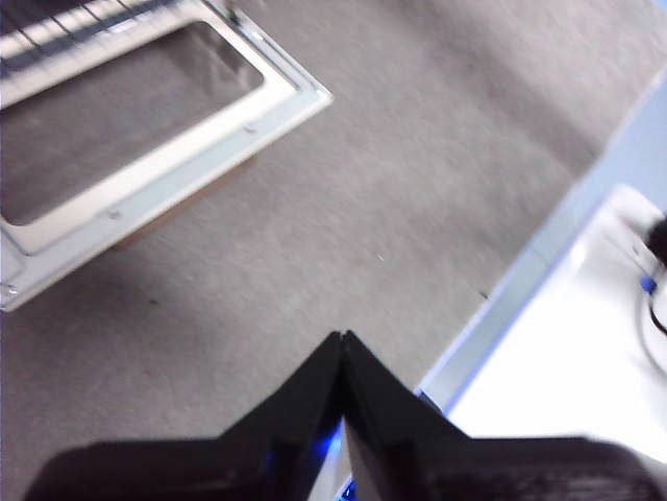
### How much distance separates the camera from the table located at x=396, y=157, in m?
I'd say 0.464 meters.

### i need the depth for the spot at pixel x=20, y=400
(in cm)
Depth: 29.8 centimeters.

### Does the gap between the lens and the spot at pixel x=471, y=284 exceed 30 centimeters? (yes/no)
yes

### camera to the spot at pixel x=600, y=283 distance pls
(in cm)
Its depth is about 46.6 centimeters.

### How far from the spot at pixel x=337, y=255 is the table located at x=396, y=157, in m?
Around 0.128 meters.

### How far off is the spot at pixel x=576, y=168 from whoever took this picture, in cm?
Maybe 52.8 centimeters.

